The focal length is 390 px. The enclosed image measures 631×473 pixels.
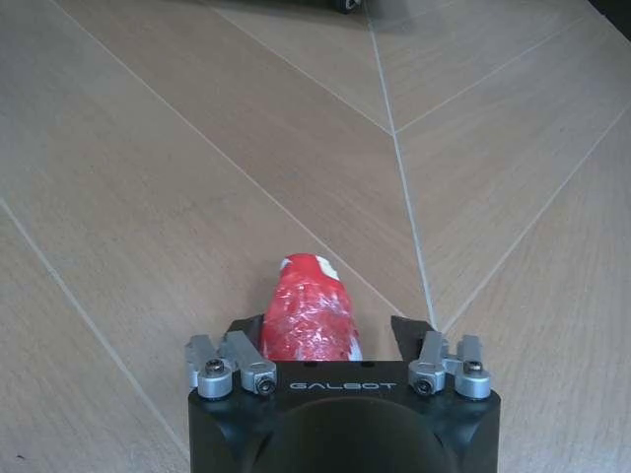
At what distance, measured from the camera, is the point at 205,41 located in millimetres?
385

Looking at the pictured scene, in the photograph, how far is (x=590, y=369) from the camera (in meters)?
0.246

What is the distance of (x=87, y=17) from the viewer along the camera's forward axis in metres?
0.373

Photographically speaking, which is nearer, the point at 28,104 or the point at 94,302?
the point at 94,302

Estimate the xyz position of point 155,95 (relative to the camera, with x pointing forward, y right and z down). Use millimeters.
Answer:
(327, -132, -123)

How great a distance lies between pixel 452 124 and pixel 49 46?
37.5 centimetres

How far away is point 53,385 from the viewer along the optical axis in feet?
0.626

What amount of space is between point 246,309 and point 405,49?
36.9 cm

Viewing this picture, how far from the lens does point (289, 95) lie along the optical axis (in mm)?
360

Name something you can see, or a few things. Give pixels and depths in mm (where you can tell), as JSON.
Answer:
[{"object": "tan chevron floor", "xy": [149, 177], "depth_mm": 277}, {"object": "red-and-white wrapper", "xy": [308, 313]}]

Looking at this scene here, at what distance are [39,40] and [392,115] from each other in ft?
1.071

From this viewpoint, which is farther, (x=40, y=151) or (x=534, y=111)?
(x=534, y=111)

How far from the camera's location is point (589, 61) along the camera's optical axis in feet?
1.668

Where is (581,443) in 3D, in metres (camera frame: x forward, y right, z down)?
(0.218, 0.153, 0.116)

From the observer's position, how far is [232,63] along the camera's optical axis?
37.1 cm

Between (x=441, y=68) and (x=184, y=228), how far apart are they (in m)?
0.344

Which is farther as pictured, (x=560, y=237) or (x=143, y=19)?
(x=143, y=19)

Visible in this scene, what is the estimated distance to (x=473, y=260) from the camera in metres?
0.283
